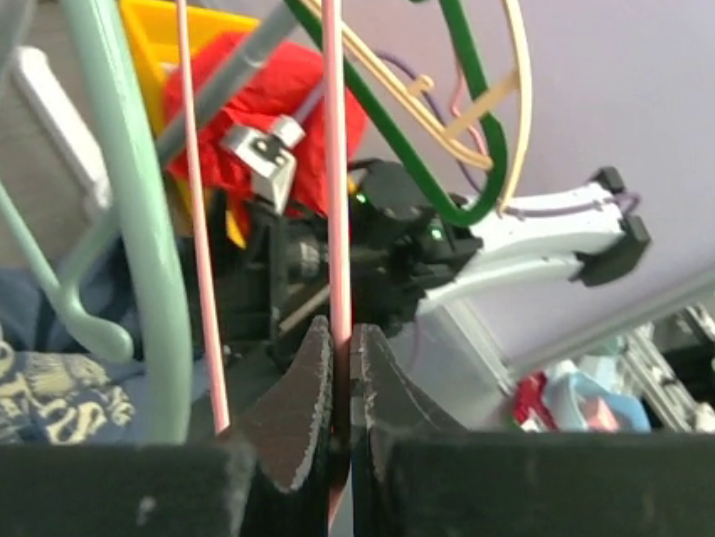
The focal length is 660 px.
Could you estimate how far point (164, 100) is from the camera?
0.727m

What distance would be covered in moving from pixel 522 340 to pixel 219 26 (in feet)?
2.111

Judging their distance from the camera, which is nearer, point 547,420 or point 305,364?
point 305,364

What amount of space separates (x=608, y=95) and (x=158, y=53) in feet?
1.900

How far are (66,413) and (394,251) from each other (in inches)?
11.33

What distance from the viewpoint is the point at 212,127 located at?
70.2 centimetres

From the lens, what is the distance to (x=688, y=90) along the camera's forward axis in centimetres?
80.1

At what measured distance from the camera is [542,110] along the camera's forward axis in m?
0.891

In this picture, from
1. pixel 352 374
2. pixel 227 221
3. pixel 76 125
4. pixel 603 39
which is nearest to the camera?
pixel 352 374

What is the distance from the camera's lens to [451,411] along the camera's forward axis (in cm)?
91.4

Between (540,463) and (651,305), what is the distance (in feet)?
3.179

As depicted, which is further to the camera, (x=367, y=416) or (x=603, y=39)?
(x=603, y=39)

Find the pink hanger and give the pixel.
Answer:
[332,100]

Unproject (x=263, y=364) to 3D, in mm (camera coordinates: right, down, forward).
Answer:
(-102, 104, 720)

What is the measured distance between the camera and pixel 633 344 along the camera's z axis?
4.633 feet

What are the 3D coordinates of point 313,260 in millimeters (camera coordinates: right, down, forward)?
(-37, -7, 559)

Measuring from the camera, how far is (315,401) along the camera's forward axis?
99mm

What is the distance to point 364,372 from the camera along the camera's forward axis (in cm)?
11.3
